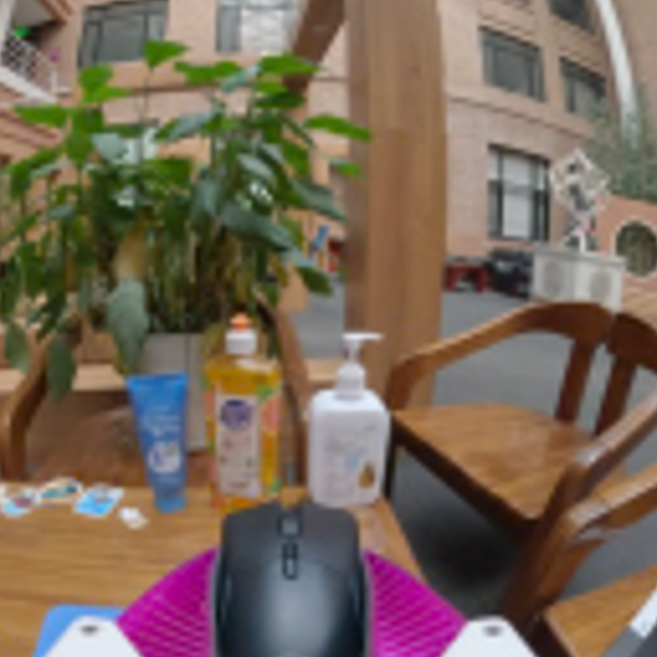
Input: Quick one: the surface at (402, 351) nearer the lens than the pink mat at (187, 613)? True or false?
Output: False.
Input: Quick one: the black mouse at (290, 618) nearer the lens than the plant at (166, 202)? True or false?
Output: True.
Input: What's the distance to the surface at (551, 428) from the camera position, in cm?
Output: 113.2 centimetres.
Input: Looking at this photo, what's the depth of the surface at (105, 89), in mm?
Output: 785 millimetres.
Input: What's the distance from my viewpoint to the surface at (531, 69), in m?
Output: 6.869 metres.
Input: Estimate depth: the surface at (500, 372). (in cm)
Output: 302.2 centimetres.
